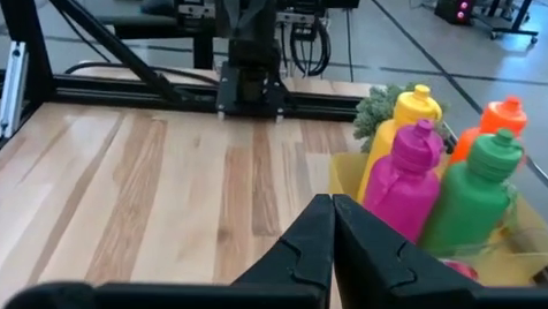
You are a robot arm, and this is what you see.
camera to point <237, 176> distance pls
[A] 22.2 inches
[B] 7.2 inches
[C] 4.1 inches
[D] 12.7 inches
A

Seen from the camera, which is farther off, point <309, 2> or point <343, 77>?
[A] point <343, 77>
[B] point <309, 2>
A

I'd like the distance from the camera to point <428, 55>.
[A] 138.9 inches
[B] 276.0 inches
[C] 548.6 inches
A

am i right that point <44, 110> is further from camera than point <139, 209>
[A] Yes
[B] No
A

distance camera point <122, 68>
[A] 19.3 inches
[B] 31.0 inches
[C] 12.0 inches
B

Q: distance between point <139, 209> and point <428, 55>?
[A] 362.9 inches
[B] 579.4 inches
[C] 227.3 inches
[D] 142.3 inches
D

